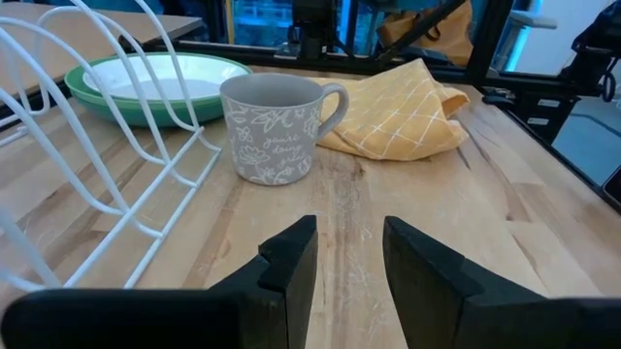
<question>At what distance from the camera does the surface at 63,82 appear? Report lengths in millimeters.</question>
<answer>about 500 mm</answer>
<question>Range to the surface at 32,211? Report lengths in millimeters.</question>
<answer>about 282 mm</answer>
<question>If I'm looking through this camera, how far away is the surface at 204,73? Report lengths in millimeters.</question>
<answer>about 550 mm</answer>
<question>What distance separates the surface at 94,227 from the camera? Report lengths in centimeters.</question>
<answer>about 27.2 cm</answer>
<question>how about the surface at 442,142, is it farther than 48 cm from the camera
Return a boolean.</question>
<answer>false</answer>
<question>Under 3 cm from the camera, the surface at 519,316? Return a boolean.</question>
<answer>false</answer>
